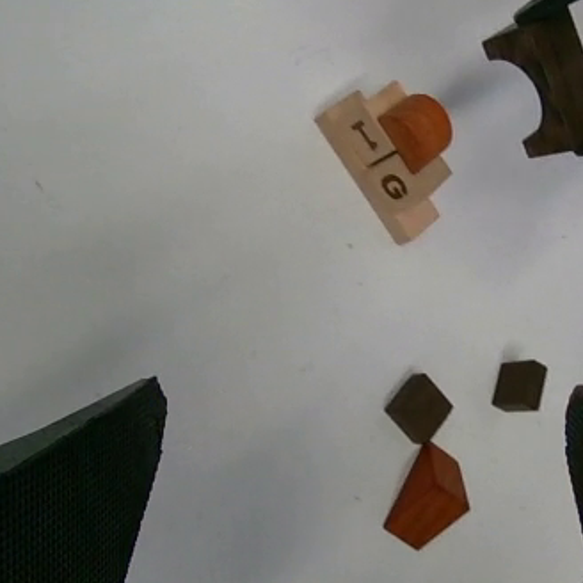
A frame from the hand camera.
After turning the picture upside down, would the reddish-brown wooden block seen at (432, 502) end up nearer the top edge than the dark brown wooden cube seen at (519, 386)?
(A) yes (B) no
A
To tow the reddish-brown wooden block seen at (432, 502) further from the centre of the photo, which side of it should the rope be tied to, right or left?
(A) right (B) left
A
Someone facing the camera is told to glance toward the reddish-brown wooden block seen at (432, 502). With 12 o'clock straight ahead, should they glance nearer 9 o'clock or 3 o'clock?
(A) 9 o'clock (B) 3 o'clock
A
